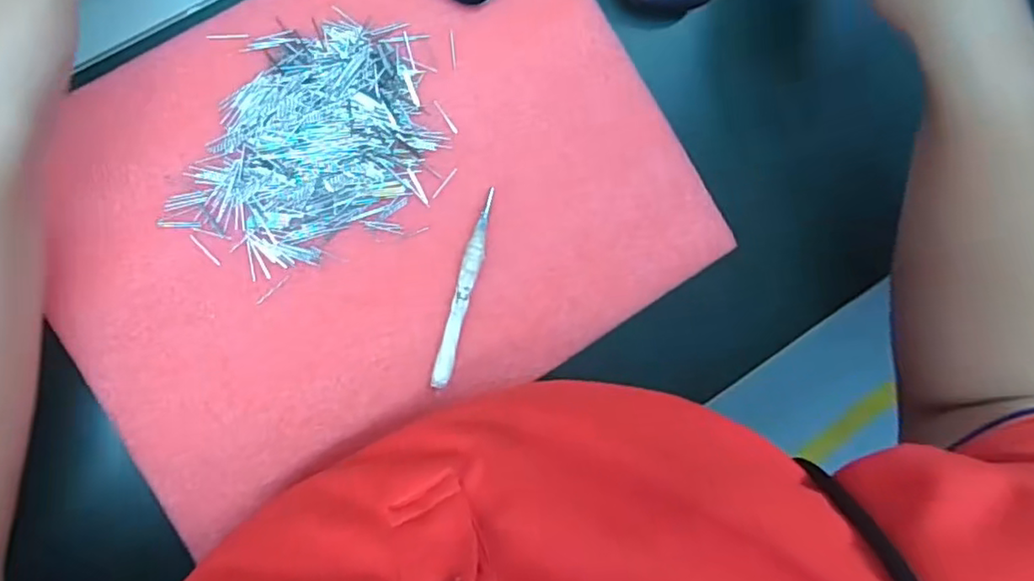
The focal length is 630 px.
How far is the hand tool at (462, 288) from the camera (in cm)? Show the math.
Edge pixels: (493, 187), (437, 389)
Physical span across the line of sight ≈ 11.5 cm
Apparent span = √((493 − 437)² + (389 − 187)²) = 210 px
Distance = focal length × physical span / apparent span = 630 × 11.5 / 210 = 34.5 cm
